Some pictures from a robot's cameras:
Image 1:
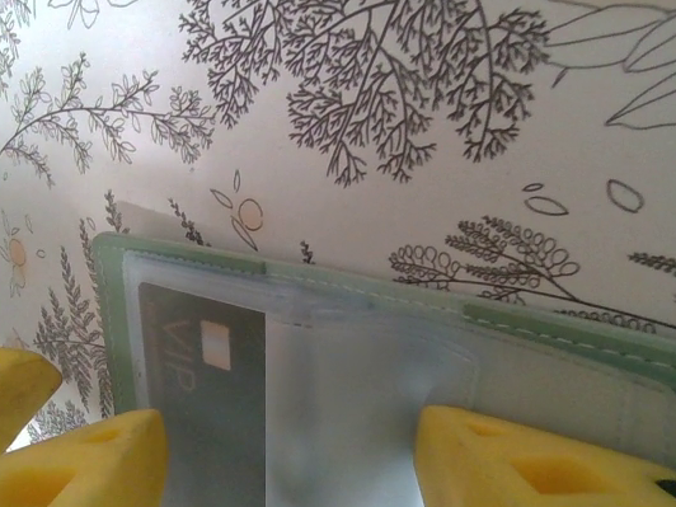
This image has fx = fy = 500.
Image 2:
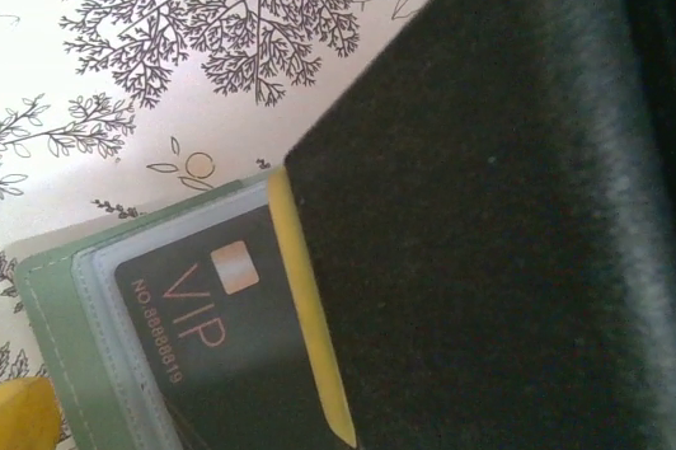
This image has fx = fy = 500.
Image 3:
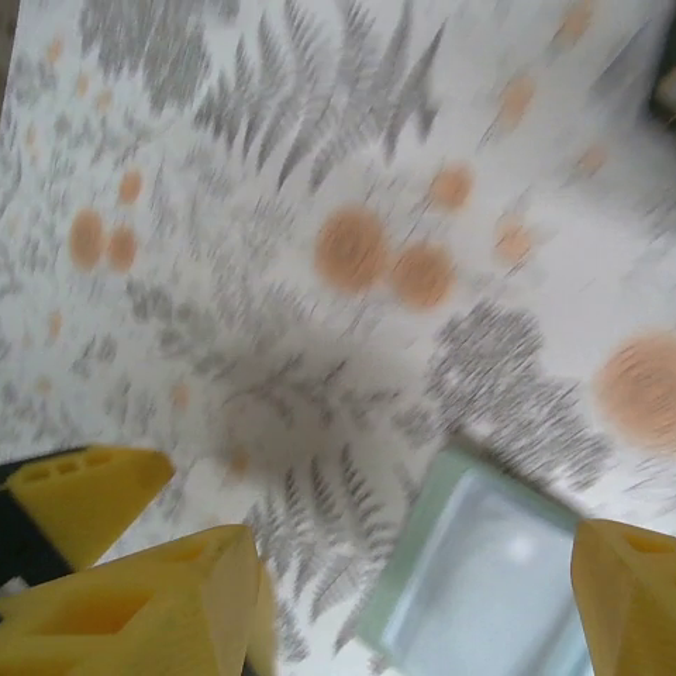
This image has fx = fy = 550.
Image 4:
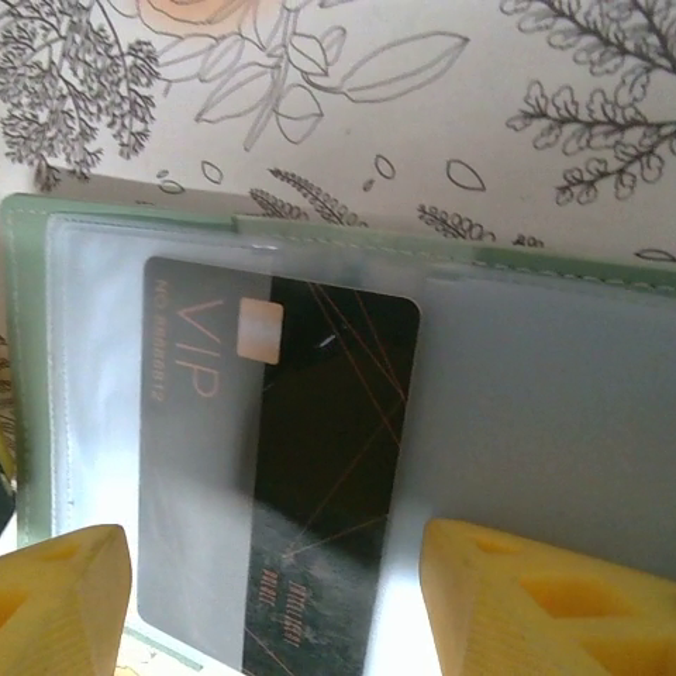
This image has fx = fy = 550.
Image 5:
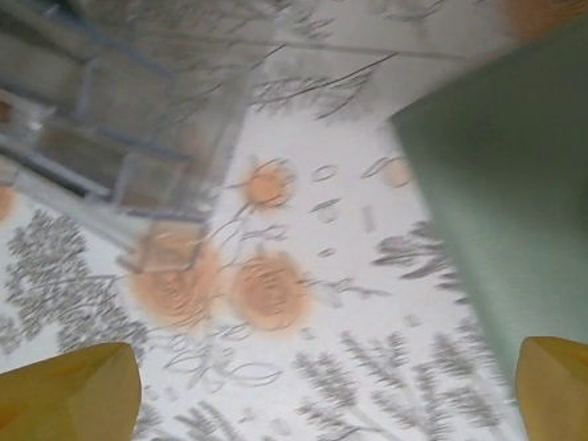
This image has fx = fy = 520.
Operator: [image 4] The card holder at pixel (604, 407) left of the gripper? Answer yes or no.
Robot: no
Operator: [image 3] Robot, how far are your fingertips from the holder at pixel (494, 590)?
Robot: 14.6 cm
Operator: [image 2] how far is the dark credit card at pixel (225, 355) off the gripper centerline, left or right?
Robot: 1.7 cm left
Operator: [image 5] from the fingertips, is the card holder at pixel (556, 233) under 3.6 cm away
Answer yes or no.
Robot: no
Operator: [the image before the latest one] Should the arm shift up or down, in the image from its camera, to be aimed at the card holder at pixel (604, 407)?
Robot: up
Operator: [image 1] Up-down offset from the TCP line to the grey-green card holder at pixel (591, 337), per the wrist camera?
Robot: 2.7 cm up
